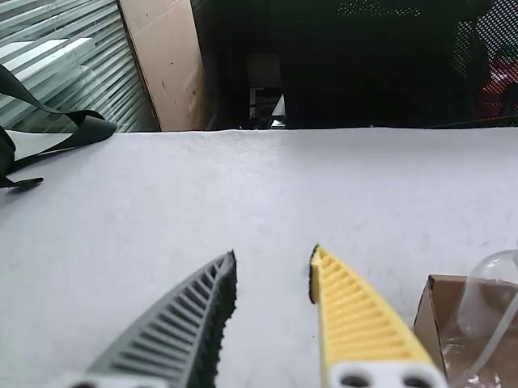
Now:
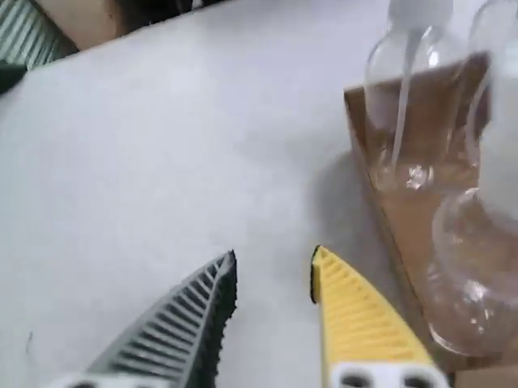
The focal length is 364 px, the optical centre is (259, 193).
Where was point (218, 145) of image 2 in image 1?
[271, 267]
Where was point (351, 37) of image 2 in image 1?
[423, 203]
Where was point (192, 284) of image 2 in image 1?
on the gripper
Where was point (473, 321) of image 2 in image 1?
out of view
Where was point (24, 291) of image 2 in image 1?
[28, 360]
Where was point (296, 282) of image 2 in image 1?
out of view
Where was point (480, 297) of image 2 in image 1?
out of view
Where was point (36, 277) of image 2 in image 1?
[46, 349]
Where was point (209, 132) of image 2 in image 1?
[265, 250]
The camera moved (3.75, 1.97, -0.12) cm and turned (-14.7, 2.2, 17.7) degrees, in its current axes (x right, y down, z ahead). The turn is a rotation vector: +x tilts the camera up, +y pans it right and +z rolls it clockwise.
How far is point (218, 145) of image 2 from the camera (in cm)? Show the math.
Same point in image 1: (271, 267)
Lens distortion: small
With the camera's turn undone = (271, 267) rotated by (14.7, -2.2, -17.7) degrees = (264, 169)
Disparity in x = 264 - 218 = 46 px
Pixels from centre = 264 - 259 = 5 px
Depth = (focal length * move right - pixels from centre * move ahead) / disparity = (364 * 3.75 - 5 * (-0.12)) / 46 = (1365 - (-0.6)) / 46 = 1365.6 / 46 = 29.7 cm
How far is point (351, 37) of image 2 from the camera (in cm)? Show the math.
Same point in image 1: (423, 203)
Lens distortion: small
With the camera's turn undone = (423, 203) rotated by (14.7, -2.2, -17.7) degrees = (394, 60)
Disparity in x = 394 - 351 = 43 px
Pixels from centre = 394 - 259 = 135 px
Depth = (focal length * move right - pixels from centre * move ahead) / disparity = (364 * 3.75 - 135 * (-0.12)) / 43 = (1365 - (-16.2)) / 43 = 1381.2 / 43 = 32.1 cm
